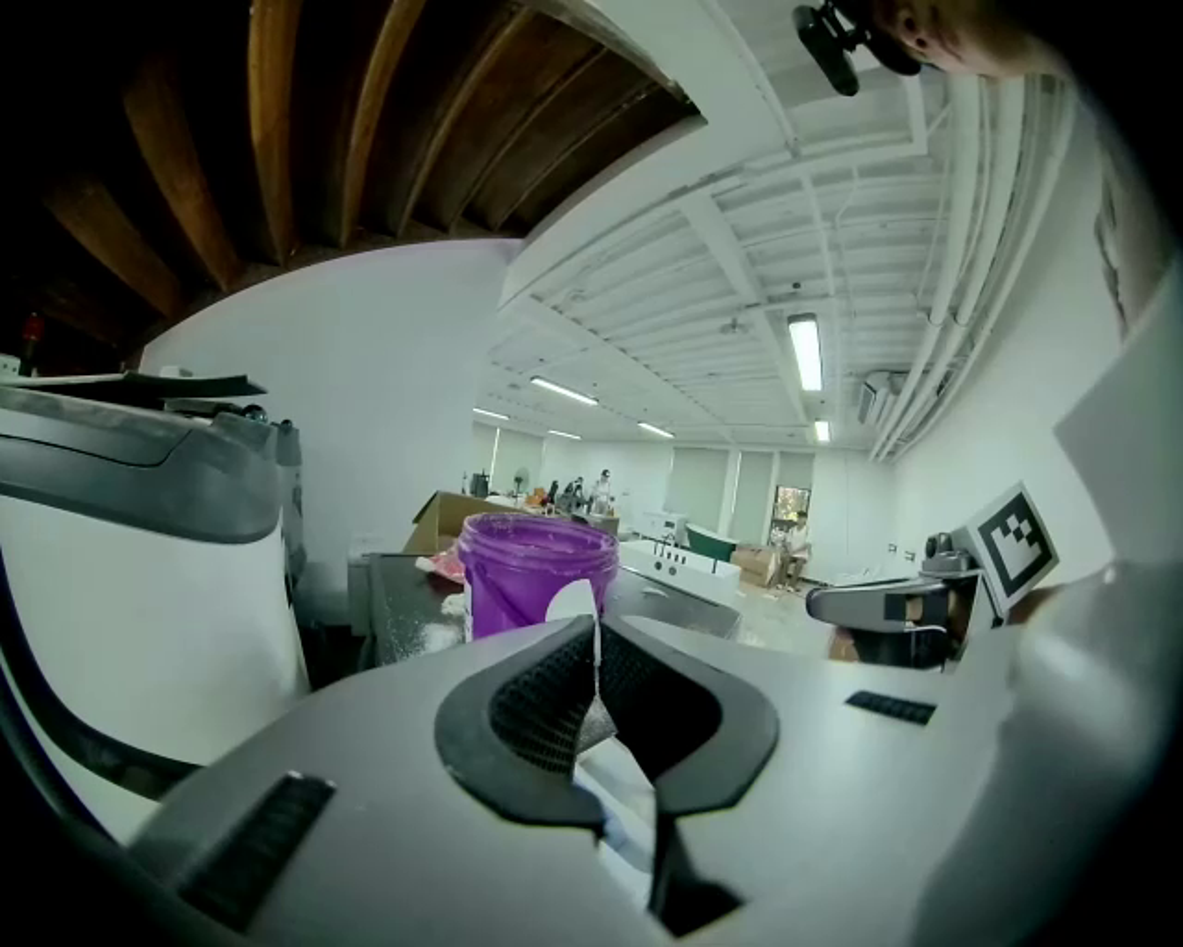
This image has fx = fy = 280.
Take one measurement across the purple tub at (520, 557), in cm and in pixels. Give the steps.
Physical size ≈ 13.7 cm
Edges: (466, 578), (616, 553)
Apparent size = √((616 - 466)² + (578 - 553)²) = 152 px
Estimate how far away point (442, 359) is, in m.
1.316
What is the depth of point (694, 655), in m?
0.072
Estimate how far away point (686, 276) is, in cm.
172.4
